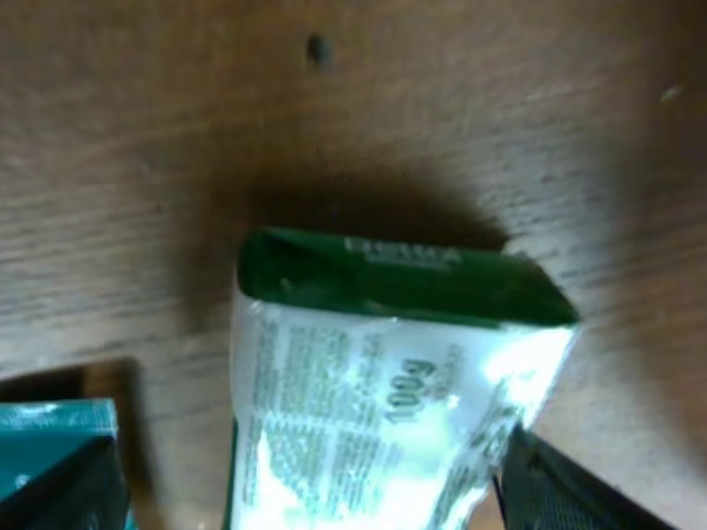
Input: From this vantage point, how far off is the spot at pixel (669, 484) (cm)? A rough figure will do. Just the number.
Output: 15
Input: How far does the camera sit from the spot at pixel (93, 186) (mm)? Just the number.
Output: 90
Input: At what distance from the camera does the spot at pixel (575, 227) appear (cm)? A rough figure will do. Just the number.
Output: 11
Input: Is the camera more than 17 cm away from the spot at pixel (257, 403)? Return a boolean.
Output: False
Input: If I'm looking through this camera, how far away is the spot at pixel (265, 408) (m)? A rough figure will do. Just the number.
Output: 0.08
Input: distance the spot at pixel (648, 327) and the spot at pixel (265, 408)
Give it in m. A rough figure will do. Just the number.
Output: 0.09
